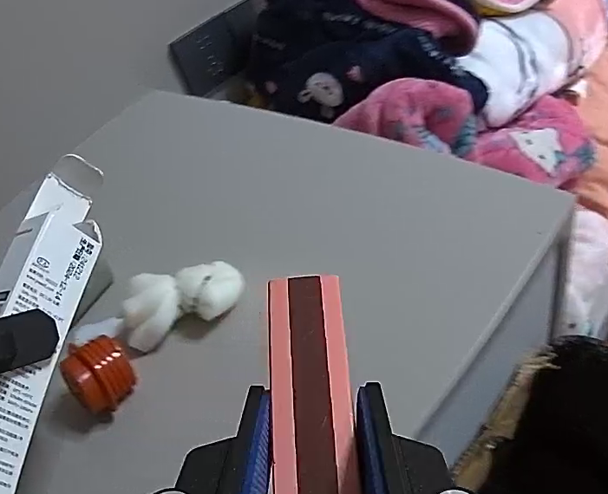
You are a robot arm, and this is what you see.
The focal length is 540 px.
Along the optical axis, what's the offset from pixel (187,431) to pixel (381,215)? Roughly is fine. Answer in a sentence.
Along the viewing axis, pixel (381,215) lies beyond pixel (187,431) by 0.07 m.

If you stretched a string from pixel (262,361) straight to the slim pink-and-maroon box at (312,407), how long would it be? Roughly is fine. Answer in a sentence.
Between pixel (262,361) and the slim pink-and-maroon box at (312,407), the distance is 0.17 m.

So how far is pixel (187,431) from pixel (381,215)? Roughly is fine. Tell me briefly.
Pixel (187,431) and pixel (381,215) sit about 0.17 m from each other.

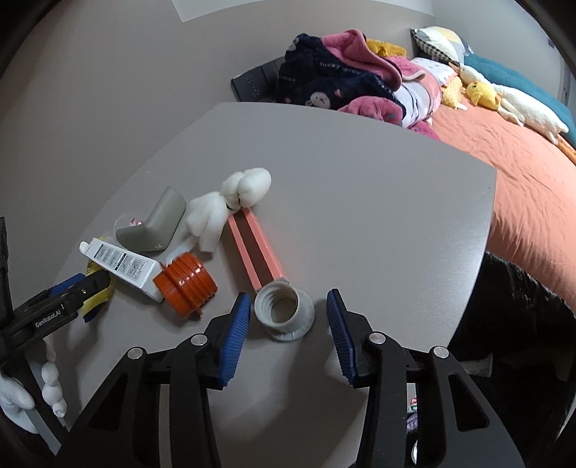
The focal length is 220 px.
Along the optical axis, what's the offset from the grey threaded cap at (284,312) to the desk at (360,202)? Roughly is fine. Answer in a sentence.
Along the viewing axis, the desk at (360,202) lies beyond the grey threaded cap at (284,312) by 0.04 m.

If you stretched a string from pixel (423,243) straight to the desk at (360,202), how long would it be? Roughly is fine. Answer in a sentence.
Between pixel (423,243) and the desk at (360,202), the distance is 0.06 m.

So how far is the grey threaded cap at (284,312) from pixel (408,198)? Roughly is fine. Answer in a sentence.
The grey threaded cap at (284,312) and pixel (408,198) sit about 0.12 m from each other.

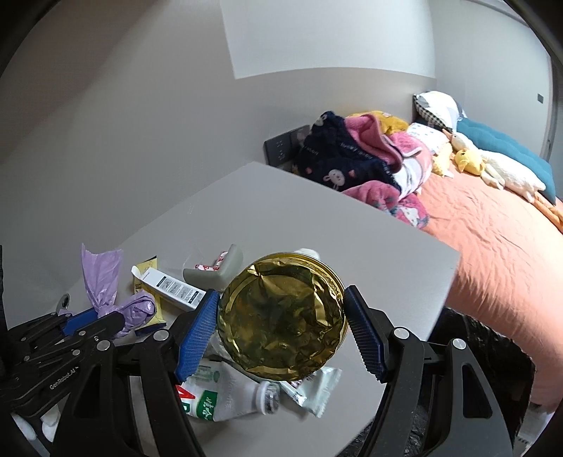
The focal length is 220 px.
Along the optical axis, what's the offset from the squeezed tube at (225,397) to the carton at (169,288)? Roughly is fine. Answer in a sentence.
Along the viewing axis, the carton at (169,288) lies beyond the squeezed tube at (225,397) by 0.09 m.

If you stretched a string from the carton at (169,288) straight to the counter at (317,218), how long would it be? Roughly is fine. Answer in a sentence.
Between the carton at (169,288) and the counter at (317,218), the distance is 0.24 m.

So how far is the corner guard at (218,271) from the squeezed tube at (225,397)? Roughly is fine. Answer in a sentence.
The corner guard at (218,271) and the squeezed tube at (225,397) sit about 0.14 m from each other.

